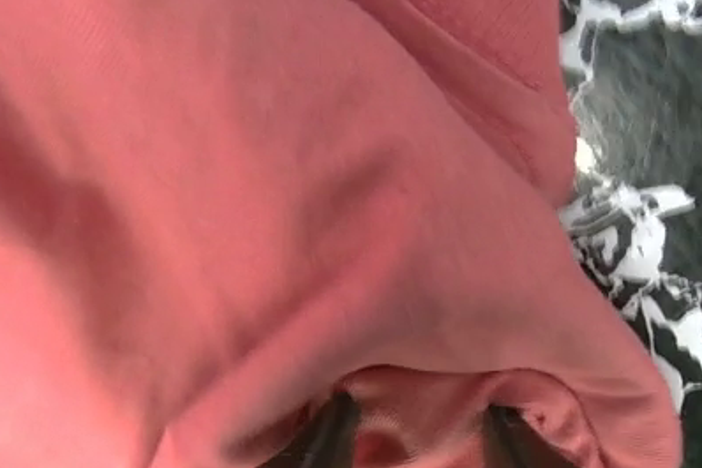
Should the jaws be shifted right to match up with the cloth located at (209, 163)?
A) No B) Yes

A) No

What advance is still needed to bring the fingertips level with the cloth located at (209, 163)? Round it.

0.02 metres.

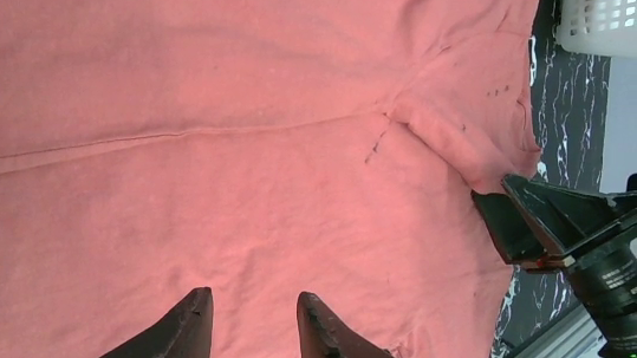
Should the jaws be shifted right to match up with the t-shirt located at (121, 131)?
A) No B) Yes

A) No

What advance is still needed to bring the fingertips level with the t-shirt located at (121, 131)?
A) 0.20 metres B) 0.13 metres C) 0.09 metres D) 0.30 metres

B) 0.13 metres

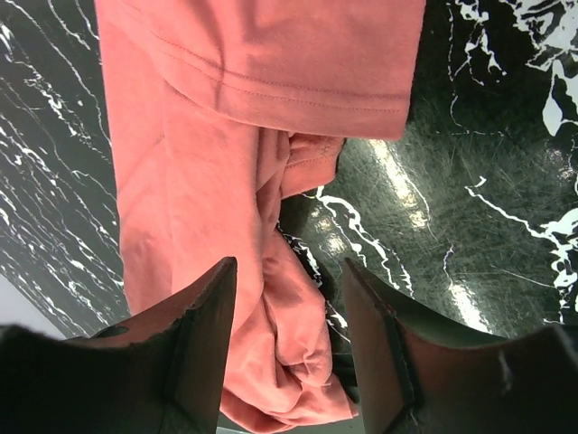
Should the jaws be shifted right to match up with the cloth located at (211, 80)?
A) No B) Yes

A) No

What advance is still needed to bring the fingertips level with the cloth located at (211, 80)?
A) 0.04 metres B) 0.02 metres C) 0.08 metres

C) 0.08 metres

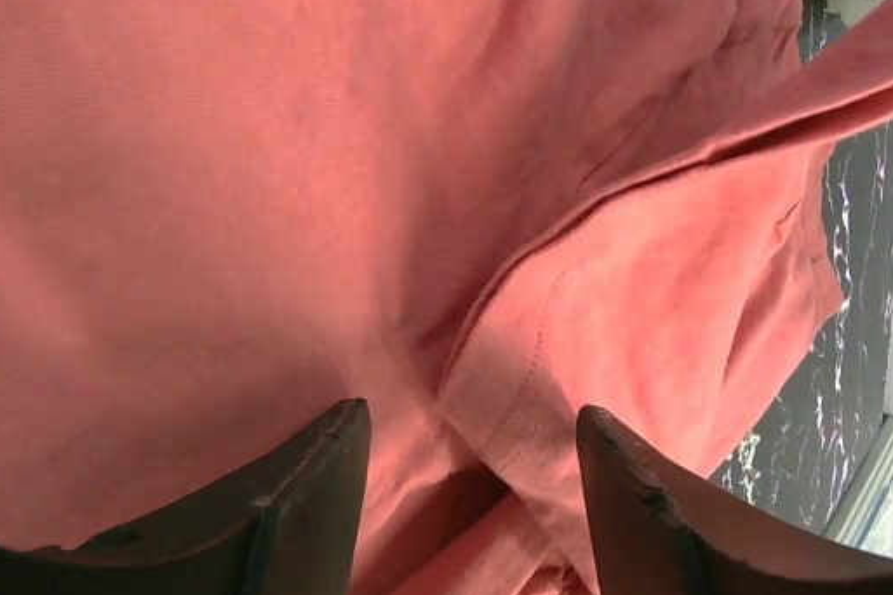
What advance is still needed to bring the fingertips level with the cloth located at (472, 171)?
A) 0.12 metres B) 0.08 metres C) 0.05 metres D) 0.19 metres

C) 0.05 metres

